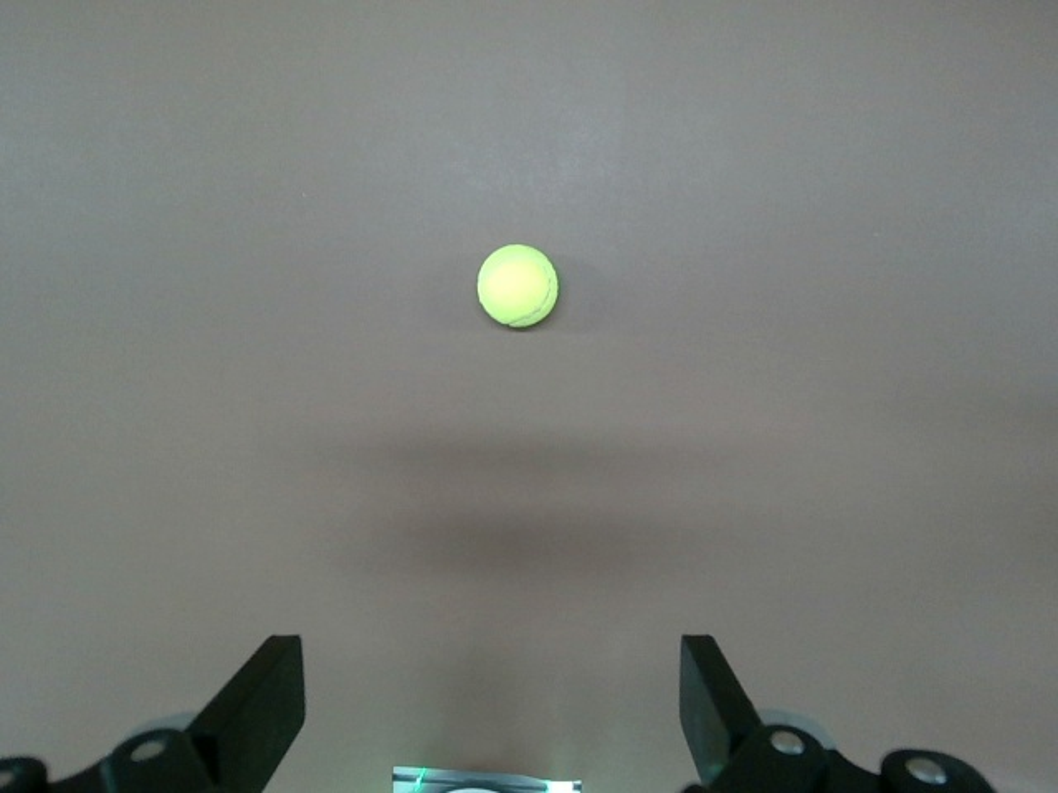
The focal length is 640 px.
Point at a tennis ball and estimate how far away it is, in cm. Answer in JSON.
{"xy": [516, 280], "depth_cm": 50.7}
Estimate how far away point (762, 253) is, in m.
0.55
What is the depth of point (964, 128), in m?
0.52
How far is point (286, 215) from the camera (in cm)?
55.6
